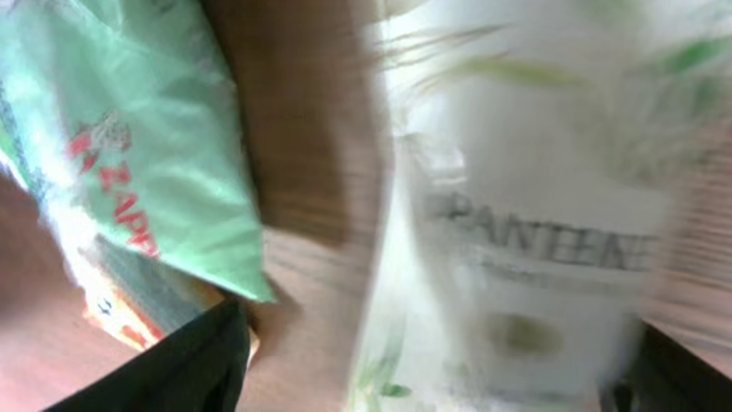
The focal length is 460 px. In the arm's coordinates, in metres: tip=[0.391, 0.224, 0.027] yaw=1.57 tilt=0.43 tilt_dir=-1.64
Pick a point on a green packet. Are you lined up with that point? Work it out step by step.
Green packet: pixel (104, 125)
Spot straight below the gripper: (454, 260)
Error right in the image ≈ -0.085 m
Error up in the image ≈ 0.032 m
Image right, in the arm's axes = (cos(yaw), sin(yaw)) = (cos(1.57), sin(1.57)) = (0.001, 1.000)
Image up, in the arm's axes = (-sin(yaw), cos(yaw)) = (-1.000, 0.001)
Move = error right × image right + error up × image up = -0.085 × (0.001, 1.000) + 0.032 × (-1.000, 0.001) = (-0.032, -0.085) m
Goal = tip + move = (0.391, 0.224) + (-0.032, -0.085) = (0.359, 0.139) m
Length of the move = √((-0.032)² + (-0.085)²) = 0.091 m
Lined up (within 0.02 m)? 0.091 ≥ 0.02, so no
